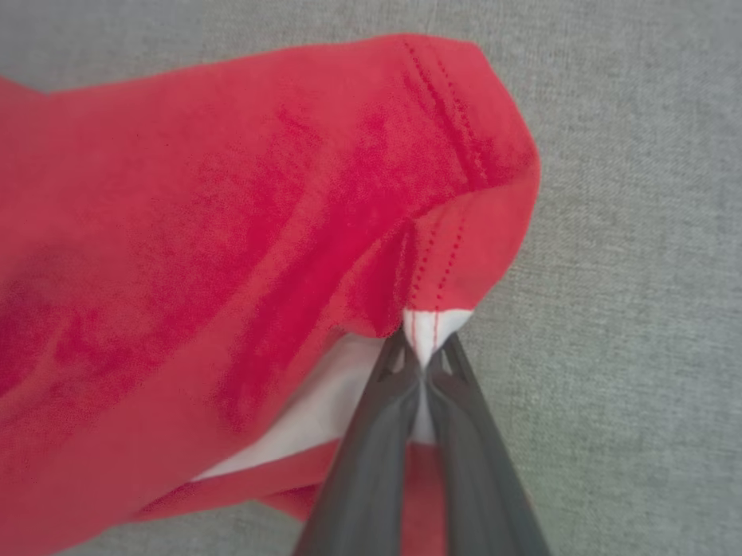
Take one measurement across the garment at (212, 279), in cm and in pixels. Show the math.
Actual size ≈ 12.4 cm
Opposite edges: (202, 66), (224, 503)
Apparent size = √((224 − 202)² + (503 − 66)²) = 438 px
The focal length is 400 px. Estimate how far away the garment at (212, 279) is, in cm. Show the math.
Depth = focal length × actual size ÷ apparent size = 400 × 12.4 ÷ 438 = 11.3 cm
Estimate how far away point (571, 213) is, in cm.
11.2
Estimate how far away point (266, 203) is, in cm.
11.1
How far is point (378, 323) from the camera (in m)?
0.101
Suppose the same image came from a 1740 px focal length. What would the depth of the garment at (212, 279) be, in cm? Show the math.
Depth = focal length × actual size ÷ apparent size = 1740 × 12.4 ÷ 438 = 49.3 cm
